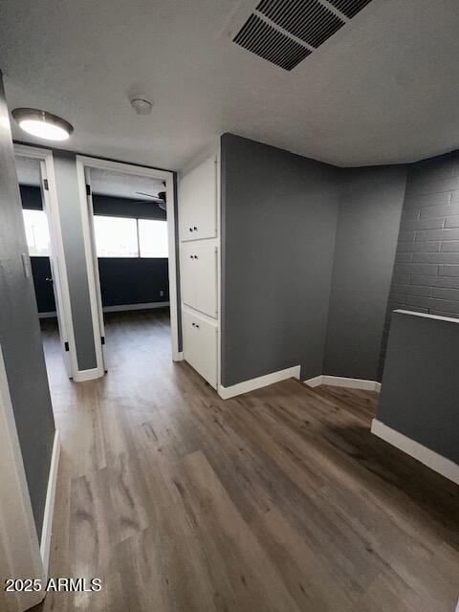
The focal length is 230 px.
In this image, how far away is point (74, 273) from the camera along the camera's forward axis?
2.39m

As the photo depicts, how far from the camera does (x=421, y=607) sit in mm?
904

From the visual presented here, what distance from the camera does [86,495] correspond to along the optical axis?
4.34 ft

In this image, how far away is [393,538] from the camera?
1132 millimetres

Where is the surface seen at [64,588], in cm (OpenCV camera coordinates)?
(-68, 116, 96)

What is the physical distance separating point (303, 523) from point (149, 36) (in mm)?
2441

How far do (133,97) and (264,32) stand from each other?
86 cm

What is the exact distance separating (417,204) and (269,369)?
2379mm

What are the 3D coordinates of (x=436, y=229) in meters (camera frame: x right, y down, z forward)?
(2.12, -0.79, 2.38)

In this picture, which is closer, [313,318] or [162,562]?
[162,562]

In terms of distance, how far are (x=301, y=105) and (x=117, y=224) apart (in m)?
5.04

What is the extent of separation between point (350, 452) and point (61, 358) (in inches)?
137

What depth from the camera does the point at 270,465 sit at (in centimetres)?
154

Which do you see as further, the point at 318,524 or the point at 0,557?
the point at 318,524

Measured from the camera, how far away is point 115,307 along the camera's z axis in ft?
18.5

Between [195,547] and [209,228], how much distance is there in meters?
2.14

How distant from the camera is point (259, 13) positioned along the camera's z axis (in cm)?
92

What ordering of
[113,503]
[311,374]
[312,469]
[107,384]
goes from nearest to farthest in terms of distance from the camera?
[113,503], [312,469], [107,384], [311,374]

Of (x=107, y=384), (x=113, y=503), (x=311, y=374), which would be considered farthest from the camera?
(x=311, y=374)

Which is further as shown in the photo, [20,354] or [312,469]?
[312,469]

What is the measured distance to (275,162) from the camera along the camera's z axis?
2.13m

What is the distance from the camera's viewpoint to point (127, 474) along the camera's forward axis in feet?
4.78

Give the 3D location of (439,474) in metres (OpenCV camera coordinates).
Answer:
(1.33, 1.07, 1.47)
